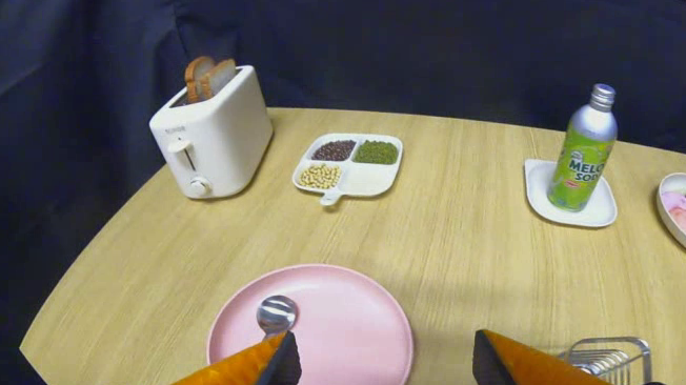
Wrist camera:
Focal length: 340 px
Q1. If you stood in front of the camera, facing it, which way, left or right, would you turn your head to look straight at the white toaster?
A1. right

Q2. Suppose the image is cut in two down the middle and only the left piece is saved. Is the green bottle located at (584, 150) in the saved piece?
A2. no

Q3. Using column numbers that increase to the right, is the column of the green bottle located at (584, 150) the bigger number compared with the white toaster?
A3. yes

